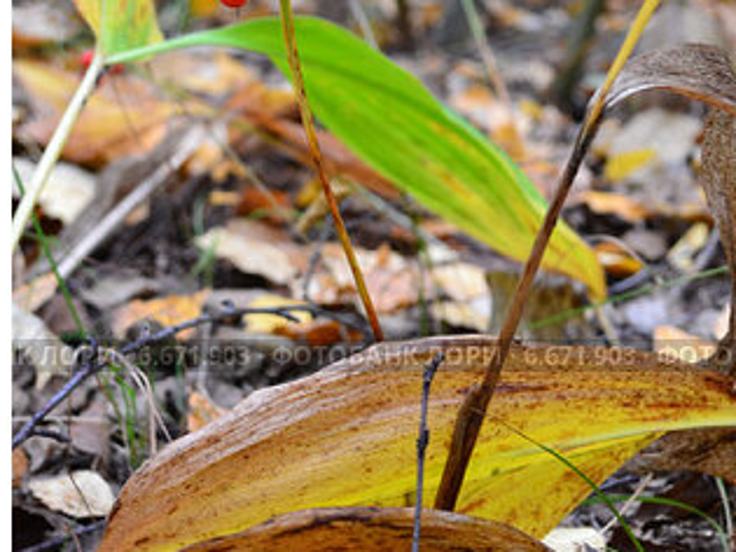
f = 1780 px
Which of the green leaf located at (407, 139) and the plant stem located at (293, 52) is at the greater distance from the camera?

the green leaf

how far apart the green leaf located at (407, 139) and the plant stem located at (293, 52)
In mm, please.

76 mm

